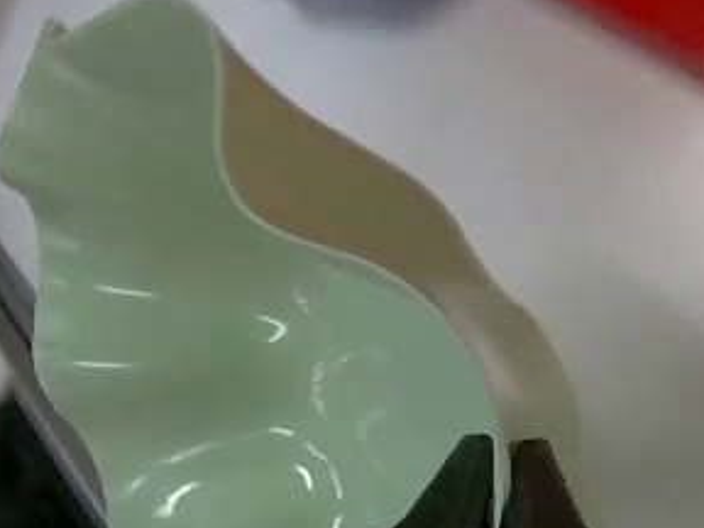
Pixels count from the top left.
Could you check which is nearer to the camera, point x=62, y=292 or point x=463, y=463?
Point x=463, y=463.

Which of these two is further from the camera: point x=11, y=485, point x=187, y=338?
Point x=11, y=485.

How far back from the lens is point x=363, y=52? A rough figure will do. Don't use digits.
Four hundred sixty-two millimetres.

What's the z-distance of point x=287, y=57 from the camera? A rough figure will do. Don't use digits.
Five hundred one millimetres.

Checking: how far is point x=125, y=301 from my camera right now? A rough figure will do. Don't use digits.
Two hundred thirty-one millimetres.

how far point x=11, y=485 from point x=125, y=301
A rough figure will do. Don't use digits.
Four hundred twenty millimetres.

